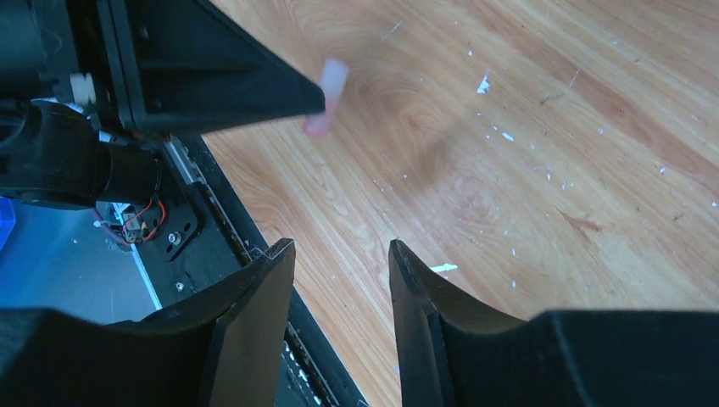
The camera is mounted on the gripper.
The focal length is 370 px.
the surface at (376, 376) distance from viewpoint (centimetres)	28.0
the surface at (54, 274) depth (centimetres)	51.5
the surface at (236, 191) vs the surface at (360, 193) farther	surface at (236, 191)
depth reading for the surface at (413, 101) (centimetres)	28.7
